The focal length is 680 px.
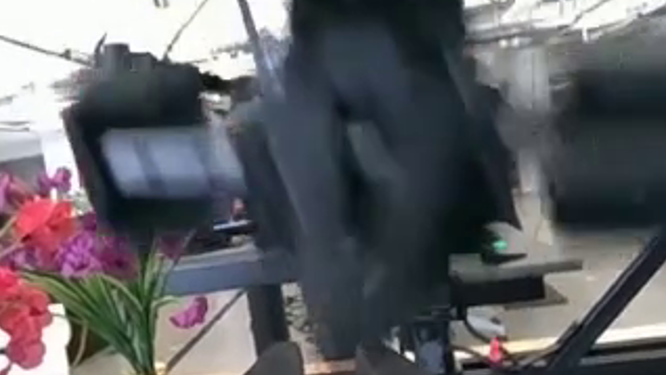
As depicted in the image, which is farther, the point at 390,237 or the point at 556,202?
the point at 556,202

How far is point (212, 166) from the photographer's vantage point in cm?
21.4

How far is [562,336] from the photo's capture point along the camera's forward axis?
2.521ft

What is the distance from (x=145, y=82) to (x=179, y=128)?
1.8 centimetres

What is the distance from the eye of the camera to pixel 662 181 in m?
0.196

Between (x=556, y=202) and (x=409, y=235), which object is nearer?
(x=409, y=235)

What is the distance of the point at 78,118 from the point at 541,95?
5.28 inches

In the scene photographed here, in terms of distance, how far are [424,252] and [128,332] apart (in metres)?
0.522

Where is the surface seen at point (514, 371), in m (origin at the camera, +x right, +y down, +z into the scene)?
(0.197, 0.203, 0.749)

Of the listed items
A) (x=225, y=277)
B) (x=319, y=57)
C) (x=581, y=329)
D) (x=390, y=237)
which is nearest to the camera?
(x=390, y=237)

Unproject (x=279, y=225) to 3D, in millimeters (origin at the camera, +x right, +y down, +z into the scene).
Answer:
(-15, 11, 188)

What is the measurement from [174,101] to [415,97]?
7.2cm

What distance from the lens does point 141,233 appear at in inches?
8.64

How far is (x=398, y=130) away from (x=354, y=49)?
28 mm

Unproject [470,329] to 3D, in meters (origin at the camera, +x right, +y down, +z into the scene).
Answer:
(0.156, 0.165, 0.788)

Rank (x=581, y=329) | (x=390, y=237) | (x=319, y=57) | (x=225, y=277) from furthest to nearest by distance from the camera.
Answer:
1. (x=225, y=277)
2. (x=581, y=329)
3. (x=319, y=57)
4. (x=390, y=237)

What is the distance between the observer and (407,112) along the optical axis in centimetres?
18.4

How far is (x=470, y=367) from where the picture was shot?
782 mm

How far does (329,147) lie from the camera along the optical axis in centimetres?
17.8

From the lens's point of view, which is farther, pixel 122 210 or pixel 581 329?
pixel 581 329

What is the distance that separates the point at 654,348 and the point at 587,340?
79 millimetres

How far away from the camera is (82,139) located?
204mm

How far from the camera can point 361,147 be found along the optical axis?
7.13 inches
